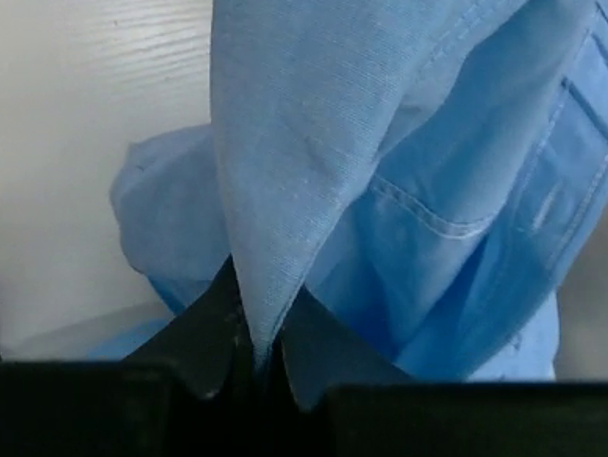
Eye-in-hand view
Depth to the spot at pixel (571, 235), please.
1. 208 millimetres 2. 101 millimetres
1
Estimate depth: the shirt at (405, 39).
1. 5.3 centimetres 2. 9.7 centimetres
2
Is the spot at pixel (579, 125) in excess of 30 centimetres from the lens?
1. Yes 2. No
2
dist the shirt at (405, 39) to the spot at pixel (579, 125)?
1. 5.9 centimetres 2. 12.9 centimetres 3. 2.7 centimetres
2
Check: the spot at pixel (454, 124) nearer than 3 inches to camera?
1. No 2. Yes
1
